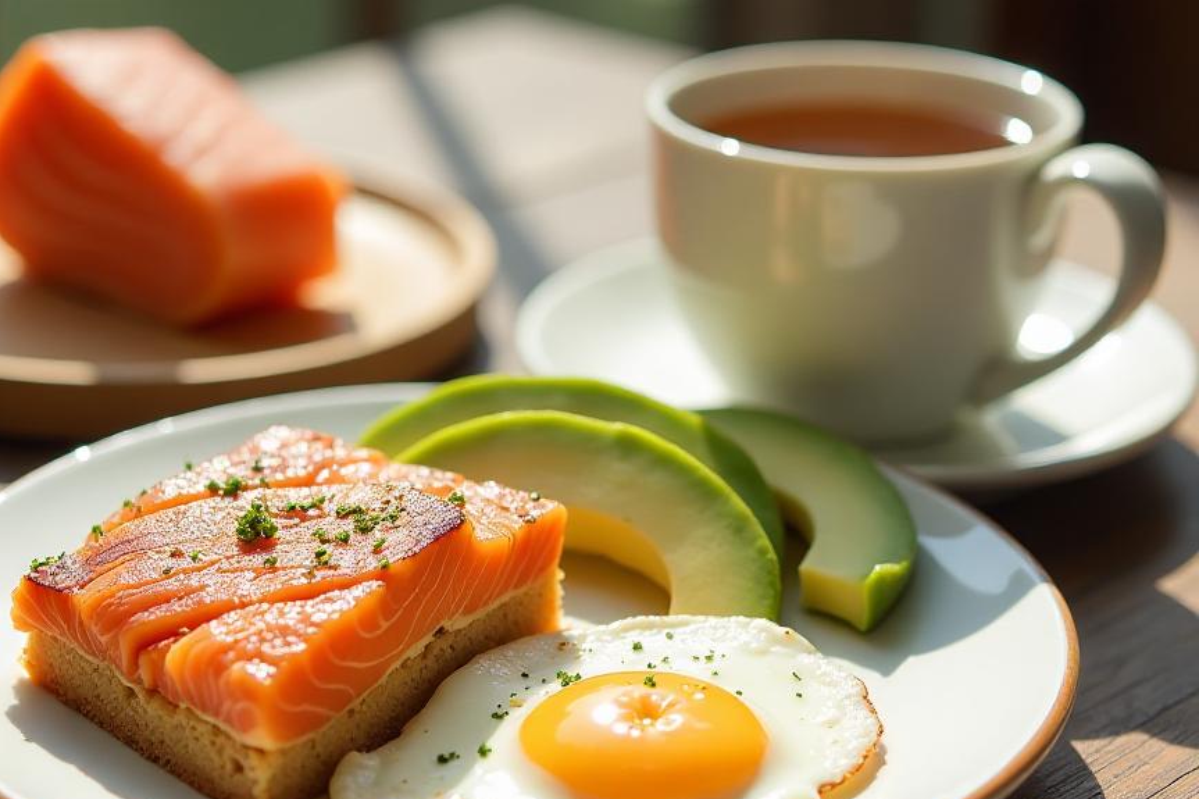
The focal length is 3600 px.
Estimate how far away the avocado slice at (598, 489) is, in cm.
72.6
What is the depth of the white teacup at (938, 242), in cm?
80.1
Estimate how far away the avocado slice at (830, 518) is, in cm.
73.3
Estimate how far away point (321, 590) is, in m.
0.663
